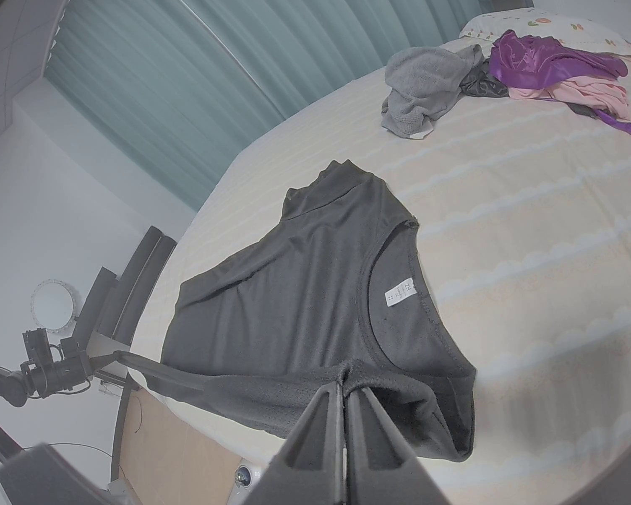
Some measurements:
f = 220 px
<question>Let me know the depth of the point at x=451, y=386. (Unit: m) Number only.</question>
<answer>0.120</answer>
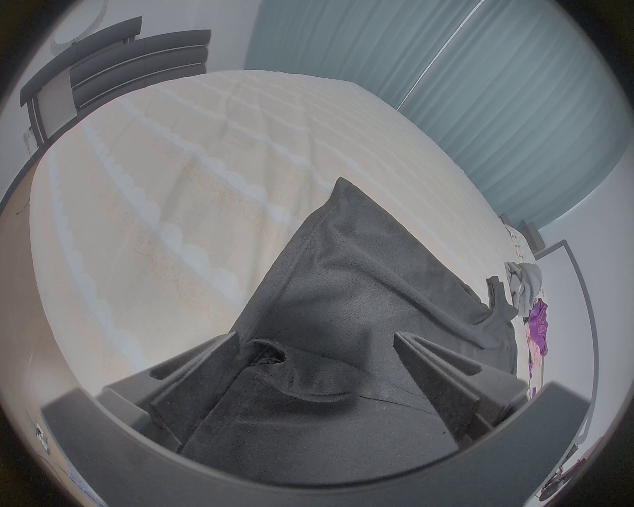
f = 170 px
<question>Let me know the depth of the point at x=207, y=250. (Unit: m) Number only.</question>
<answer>0.111</answer>
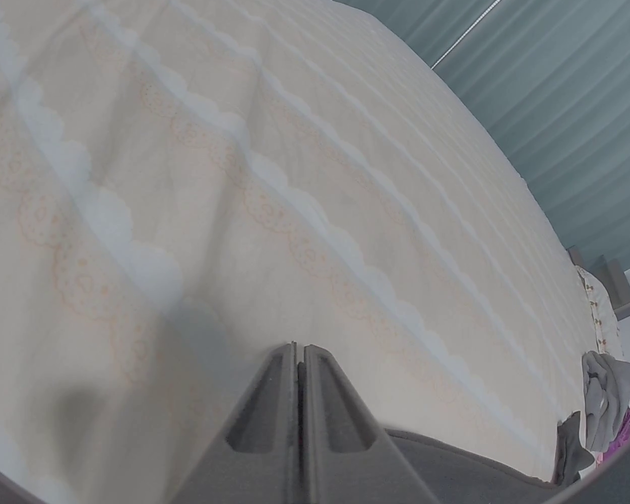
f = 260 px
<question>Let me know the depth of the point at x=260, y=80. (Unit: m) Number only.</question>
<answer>0.156</answer>
